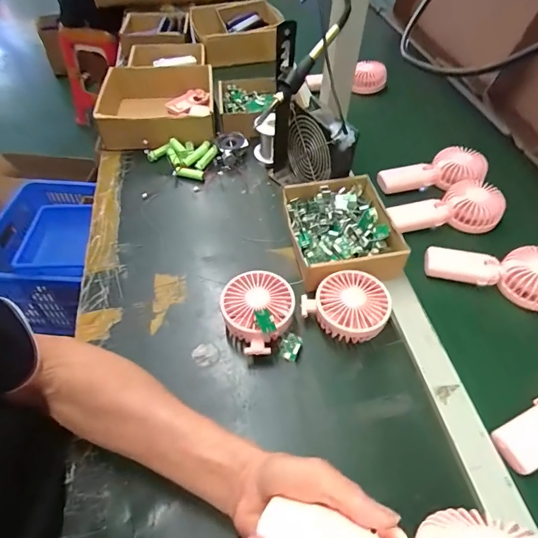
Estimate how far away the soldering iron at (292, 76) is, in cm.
53.9
